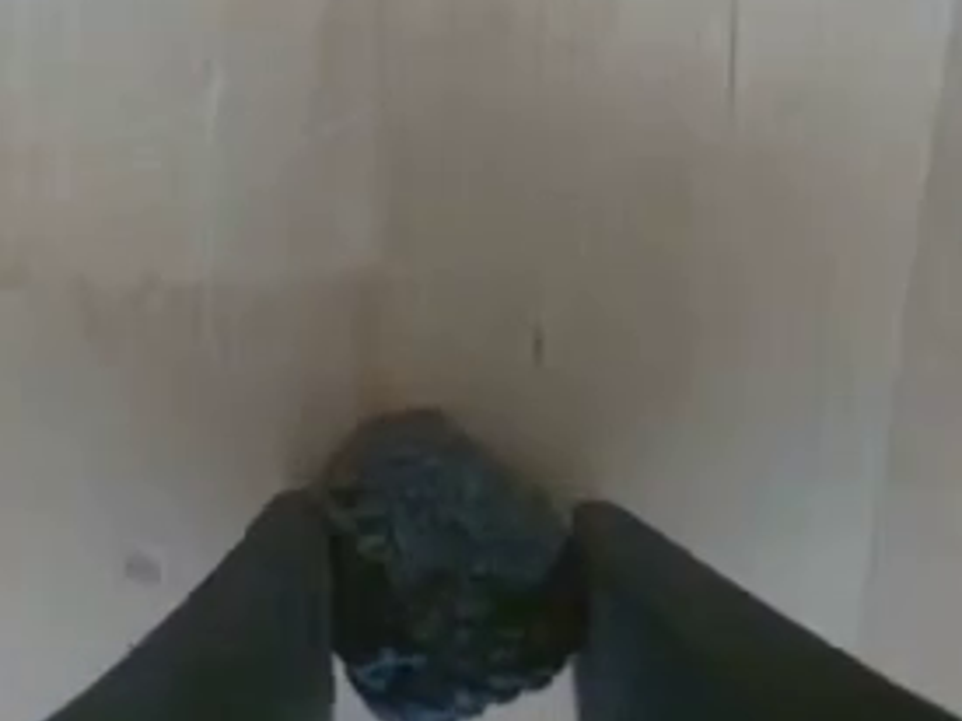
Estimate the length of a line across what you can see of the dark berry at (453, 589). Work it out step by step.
Actual size ≈ 2.6 cm
Opposite edges: (434, 415), (468, 717)
Size in the image = sqrt((468 - 434)^2 + (717 - 415)^2) = 304 px
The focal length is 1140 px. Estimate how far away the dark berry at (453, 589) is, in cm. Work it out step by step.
Depth = focal length * actual size / size in the image = 1140 * 2.6 / 304 = 9.8 cm
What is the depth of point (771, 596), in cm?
10.7
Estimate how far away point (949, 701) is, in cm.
11.1
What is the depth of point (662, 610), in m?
0.081
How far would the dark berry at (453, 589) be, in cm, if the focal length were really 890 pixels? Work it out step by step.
Depth = focal length * actual size / size in the image = 890 * 2.6 / 304 = 7.6 cm
